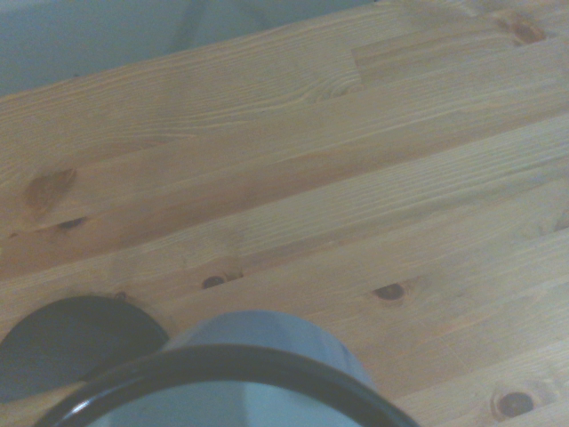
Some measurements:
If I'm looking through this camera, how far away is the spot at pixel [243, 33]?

Roughly 1.043 m

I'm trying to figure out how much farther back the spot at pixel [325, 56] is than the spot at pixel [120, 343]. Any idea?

Roughly 0.078 m

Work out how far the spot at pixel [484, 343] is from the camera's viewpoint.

Roughly 0.478 m

